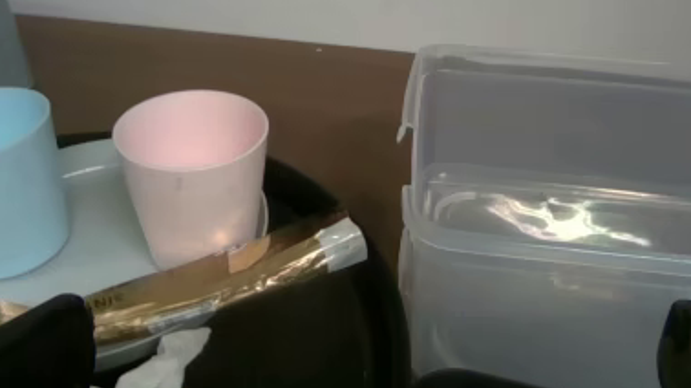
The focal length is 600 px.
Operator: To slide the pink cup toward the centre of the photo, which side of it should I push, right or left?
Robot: Left.
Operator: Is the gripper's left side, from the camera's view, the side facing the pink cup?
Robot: Yes.
